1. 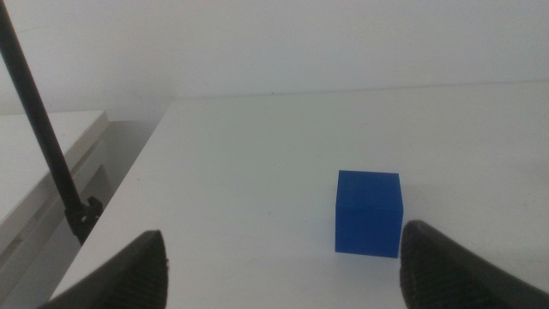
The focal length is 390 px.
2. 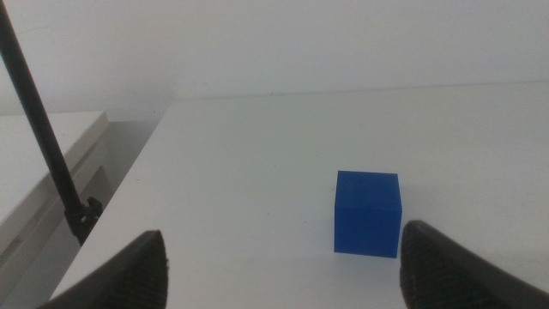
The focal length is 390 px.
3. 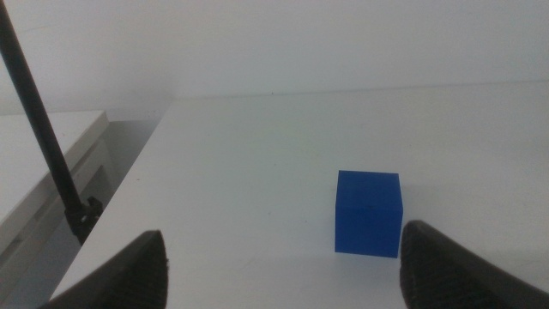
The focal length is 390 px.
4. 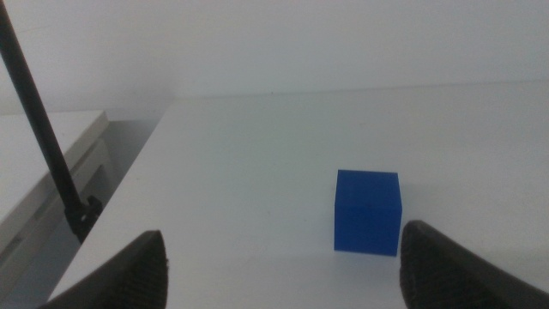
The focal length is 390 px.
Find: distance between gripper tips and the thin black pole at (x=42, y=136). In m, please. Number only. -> 0.392
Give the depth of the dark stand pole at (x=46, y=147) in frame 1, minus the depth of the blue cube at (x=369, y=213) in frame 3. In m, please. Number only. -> 0.119
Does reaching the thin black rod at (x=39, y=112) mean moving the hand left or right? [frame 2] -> left
